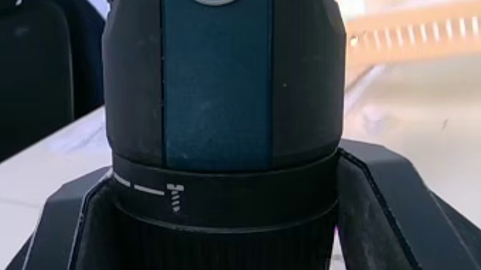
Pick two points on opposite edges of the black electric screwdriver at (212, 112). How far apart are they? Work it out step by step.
True span ≈ 3.6 cm
Edge pixels: (107, 113), (342, 111)
Span in pixels = √((342 - 107)² + (113 - 111)²) = 235 px
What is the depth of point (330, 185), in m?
0.086
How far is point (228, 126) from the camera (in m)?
0.077
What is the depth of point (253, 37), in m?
0.075
